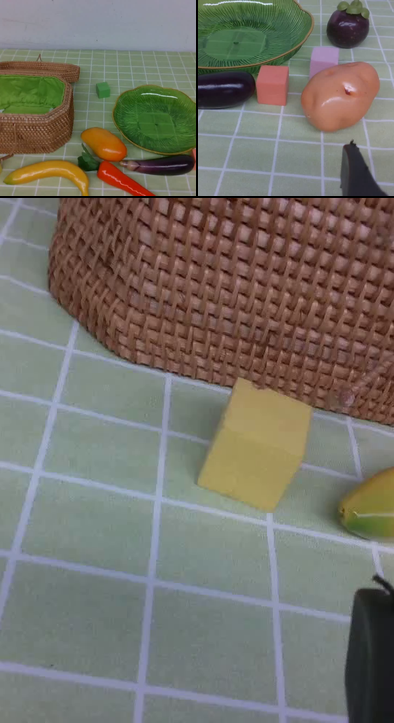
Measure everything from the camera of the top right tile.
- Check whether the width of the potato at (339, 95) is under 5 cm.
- No
